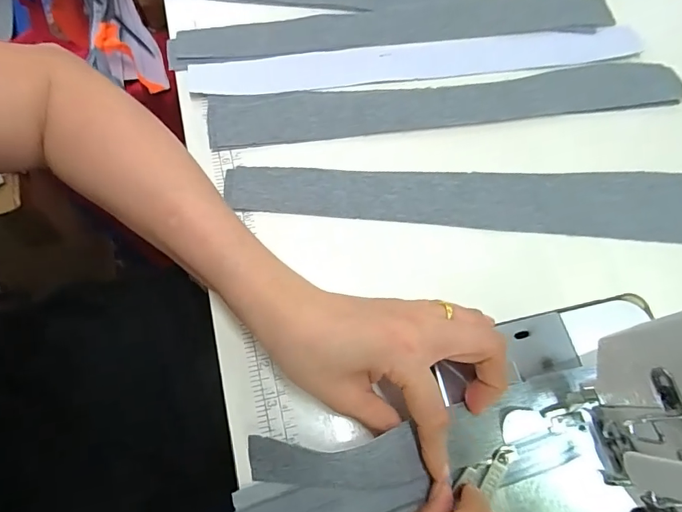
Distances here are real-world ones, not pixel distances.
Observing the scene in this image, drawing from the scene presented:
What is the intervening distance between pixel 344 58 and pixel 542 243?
224 mm

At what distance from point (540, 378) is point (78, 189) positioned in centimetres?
33.0

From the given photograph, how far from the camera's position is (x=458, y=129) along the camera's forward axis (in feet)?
1.207

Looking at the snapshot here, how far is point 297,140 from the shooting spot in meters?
0.349

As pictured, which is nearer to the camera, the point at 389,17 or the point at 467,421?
the point at 467,421

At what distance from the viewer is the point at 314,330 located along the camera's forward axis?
0.245 metres

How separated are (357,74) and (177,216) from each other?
0.205m

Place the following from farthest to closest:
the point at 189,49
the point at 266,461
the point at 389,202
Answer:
the point at 189,49, the point at 389,202, the point at 266,461

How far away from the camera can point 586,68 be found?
1.295 feet

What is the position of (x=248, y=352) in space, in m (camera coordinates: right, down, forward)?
(-0.062, 0.065, 0.293)

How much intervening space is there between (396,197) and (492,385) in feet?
0.488

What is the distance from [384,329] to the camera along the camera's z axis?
0.239 metres

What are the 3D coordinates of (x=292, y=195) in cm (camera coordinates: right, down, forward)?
(-3.7, -4.5, 32.9)

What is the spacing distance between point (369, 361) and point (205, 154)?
0.692ft

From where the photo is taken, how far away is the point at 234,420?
0.918 ft

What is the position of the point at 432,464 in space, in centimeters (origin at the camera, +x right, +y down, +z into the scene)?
(5.1, 11.8, 25.3)

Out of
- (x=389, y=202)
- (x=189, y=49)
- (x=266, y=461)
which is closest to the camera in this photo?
(x=266, y=461)

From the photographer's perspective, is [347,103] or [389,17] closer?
[347,103]

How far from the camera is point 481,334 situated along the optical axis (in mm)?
255

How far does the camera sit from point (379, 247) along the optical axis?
34.8cm

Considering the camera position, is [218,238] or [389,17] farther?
[389,17]

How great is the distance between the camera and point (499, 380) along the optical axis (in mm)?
257

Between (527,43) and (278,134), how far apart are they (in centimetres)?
24.3
